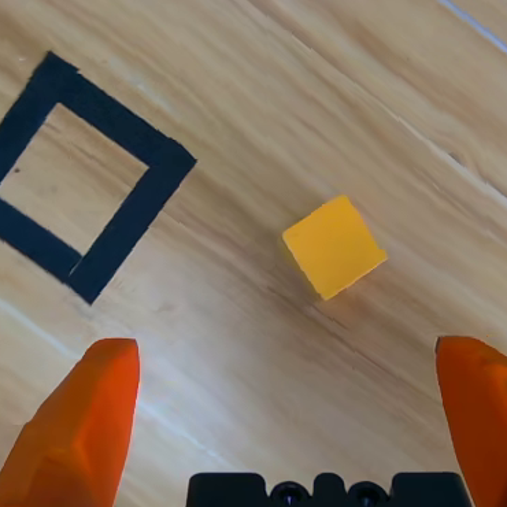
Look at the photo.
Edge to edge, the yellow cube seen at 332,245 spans 39 millimeters.
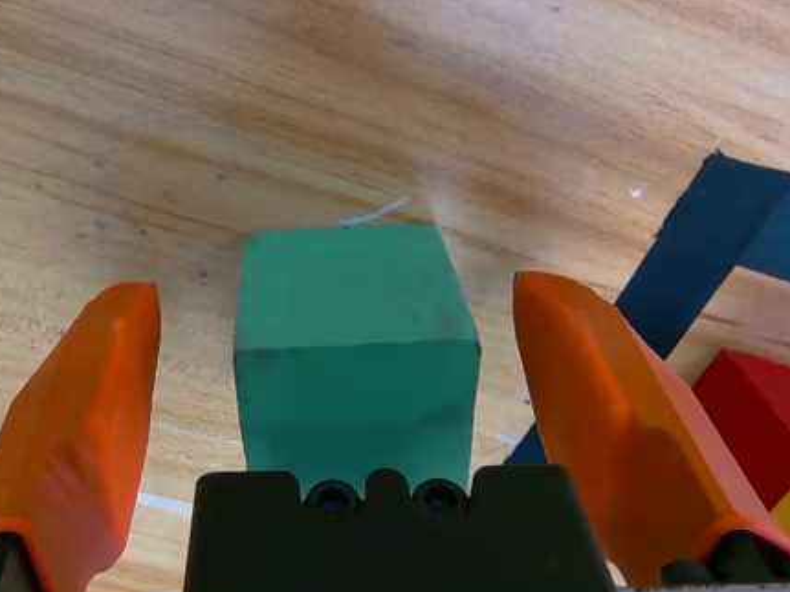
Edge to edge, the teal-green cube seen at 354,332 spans 38 millimeters.
